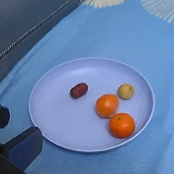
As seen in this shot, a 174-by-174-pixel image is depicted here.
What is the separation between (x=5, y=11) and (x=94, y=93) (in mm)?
239

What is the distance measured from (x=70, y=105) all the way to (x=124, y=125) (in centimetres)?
10.6

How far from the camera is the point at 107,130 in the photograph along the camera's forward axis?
1.152 feet

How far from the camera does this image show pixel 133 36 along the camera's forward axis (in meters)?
0.542

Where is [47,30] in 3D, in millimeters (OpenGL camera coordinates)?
(-100, 138, -568)

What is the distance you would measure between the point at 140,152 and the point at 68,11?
1.506 feet

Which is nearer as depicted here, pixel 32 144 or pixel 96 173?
pixel 32 144

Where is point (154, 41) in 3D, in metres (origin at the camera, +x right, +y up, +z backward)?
(0.153, 0.103, -0.518)

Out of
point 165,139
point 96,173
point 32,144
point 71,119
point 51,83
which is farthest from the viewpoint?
point 51,83

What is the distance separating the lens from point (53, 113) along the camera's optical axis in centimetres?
38.6

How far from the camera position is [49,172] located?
312mm

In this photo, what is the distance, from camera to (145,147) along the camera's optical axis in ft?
1.061

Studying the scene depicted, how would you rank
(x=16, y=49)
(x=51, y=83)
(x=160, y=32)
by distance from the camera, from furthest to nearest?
(x=160, y=32) > (x=16, y=49) > (x=51, y=83)

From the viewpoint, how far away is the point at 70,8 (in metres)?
0.643

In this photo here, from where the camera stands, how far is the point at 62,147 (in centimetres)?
33.7

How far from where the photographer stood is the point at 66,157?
0.327 m

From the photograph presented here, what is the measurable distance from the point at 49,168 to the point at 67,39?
0.320 meters

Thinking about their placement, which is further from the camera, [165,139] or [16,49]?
[16,49]

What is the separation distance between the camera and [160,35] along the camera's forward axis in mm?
534

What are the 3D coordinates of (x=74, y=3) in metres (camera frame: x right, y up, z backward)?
(-0.039, 0.242, -0.662)

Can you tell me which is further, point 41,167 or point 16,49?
point 16,49

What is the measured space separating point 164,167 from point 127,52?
276 mm

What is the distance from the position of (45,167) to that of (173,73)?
0.293 m
